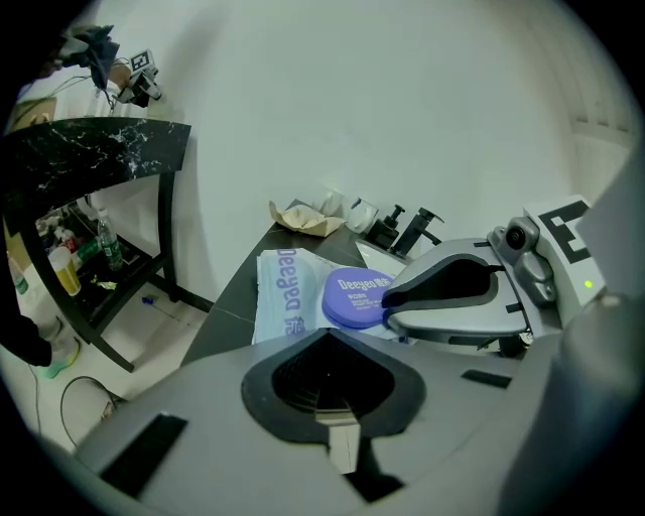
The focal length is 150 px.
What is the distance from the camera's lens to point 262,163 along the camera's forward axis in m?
0.40

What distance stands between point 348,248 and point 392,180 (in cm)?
30.1

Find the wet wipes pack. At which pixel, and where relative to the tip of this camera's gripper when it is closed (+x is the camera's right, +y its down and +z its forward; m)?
(284,293), offset (-0.036, -0.026, -0.005)

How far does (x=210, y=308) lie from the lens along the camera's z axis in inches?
27.80

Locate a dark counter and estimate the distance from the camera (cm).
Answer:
[224, 317], 8.6 cm

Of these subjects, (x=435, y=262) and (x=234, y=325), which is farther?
(x=435, y=262)

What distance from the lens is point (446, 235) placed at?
527mm

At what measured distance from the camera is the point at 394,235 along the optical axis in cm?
46.6

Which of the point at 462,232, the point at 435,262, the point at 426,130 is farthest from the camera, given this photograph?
the point at 462,232

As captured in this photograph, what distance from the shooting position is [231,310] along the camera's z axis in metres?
0.09

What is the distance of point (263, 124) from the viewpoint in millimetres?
336

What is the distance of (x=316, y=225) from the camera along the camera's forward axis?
23.8cm

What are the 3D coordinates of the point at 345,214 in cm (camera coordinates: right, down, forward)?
(6.8, -13.5, 48.1)

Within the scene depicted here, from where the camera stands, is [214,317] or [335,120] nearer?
[214,317]

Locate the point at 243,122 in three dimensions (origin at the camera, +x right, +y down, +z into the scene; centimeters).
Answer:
(-23.4, -38.7, 32.5)

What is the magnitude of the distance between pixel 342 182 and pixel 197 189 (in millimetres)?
496

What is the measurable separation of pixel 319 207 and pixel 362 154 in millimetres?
208

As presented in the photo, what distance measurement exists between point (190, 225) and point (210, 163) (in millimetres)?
253

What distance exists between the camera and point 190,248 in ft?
1.72
